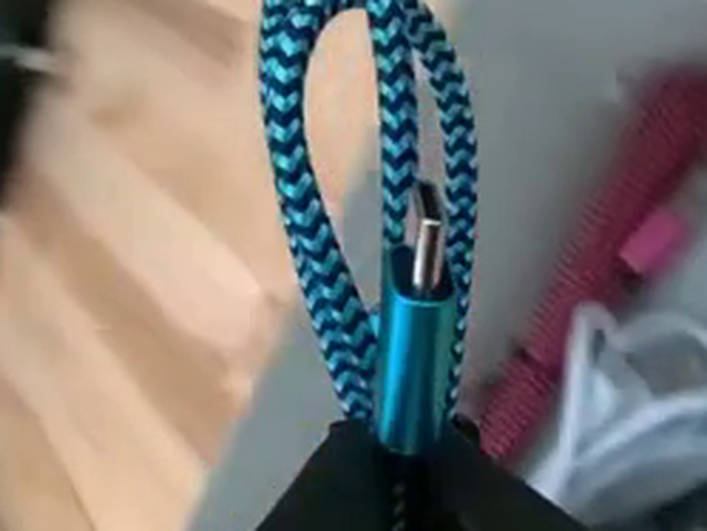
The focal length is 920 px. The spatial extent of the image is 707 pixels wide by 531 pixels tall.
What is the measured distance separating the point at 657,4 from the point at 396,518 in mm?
188

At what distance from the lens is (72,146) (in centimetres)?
51.7

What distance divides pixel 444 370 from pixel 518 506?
0.058ft

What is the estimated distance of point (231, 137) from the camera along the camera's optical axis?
1.315 ft

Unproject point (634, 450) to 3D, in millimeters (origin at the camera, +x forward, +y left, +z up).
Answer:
(230, -69, -46)

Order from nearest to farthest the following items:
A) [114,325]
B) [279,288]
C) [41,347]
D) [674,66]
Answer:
[674,66], [279,288], [114,325], [41,347]

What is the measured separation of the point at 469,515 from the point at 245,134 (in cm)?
32.9

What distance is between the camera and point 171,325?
0.411 m

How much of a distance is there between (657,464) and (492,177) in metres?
0.086

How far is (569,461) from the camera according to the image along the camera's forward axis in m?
0.229

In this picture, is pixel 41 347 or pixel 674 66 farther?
pixel 41 347

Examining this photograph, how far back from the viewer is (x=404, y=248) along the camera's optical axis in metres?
0.094

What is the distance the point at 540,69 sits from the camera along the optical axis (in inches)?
9.57

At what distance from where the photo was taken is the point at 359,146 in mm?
340

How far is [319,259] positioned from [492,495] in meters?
0.031

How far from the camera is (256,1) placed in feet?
1.326

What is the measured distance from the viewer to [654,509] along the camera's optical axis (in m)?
0.223

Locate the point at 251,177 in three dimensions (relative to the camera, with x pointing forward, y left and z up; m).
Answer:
(0.385, 0.043, 0.036)

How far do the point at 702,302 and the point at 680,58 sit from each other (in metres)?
0.063

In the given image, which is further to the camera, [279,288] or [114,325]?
[114,325]

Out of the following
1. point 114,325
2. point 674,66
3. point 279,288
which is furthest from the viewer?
point 114,325

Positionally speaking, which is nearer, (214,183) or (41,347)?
(214,183)

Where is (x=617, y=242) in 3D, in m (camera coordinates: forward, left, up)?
(0.235, -0.066, 0.005)
